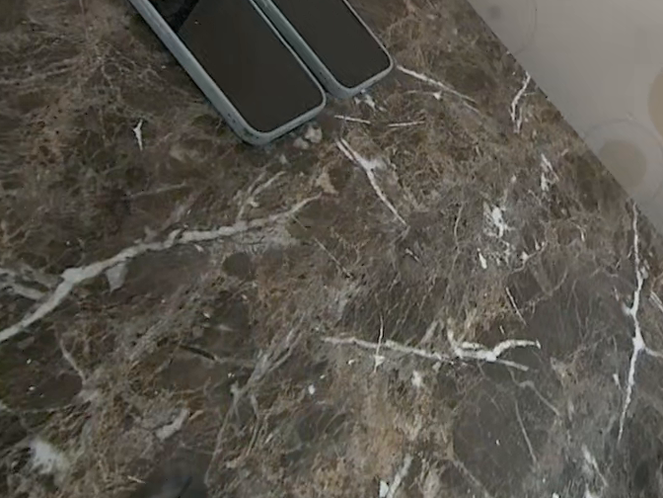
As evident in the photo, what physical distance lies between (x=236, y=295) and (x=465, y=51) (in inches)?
13.51

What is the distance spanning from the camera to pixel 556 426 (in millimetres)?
441

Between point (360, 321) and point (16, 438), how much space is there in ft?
0.545

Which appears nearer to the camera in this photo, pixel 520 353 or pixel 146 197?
pixel 146 197

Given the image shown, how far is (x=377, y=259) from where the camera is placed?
42.6cm

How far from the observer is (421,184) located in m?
0.481

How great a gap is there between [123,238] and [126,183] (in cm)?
2.9

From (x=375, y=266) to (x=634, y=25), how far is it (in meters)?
0.418

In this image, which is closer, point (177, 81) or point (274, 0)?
point (177, 81)

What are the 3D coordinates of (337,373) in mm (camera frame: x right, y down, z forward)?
(7, 59, 376)

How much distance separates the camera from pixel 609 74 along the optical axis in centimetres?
66.8

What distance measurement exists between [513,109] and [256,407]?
0.371 meters

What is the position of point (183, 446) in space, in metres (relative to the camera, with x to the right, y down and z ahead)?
(-0.057, 0.074, 0.324)

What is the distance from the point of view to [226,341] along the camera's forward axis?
354mm

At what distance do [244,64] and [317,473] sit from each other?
0.738 feet

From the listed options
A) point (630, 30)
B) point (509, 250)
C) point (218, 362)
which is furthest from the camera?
point (630, 30)

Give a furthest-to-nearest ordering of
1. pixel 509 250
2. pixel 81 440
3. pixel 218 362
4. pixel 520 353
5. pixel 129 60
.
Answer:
pixel 509 250 > pixel 520 353 > pixel 129 60 > pixel 218 362 > pixel 81 440

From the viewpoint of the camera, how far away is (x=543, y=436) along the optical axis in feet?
1.415

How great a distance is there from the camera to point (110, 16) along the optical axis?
0.407m

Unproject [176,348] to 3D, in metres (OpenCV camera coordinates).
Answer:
(-0.065, 0.038, 0.341)

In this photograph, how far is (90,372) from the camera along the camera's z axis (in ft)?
1.049

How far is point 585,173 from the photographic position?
24.28 inches

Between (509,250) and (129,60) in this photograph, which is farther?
(509,250)
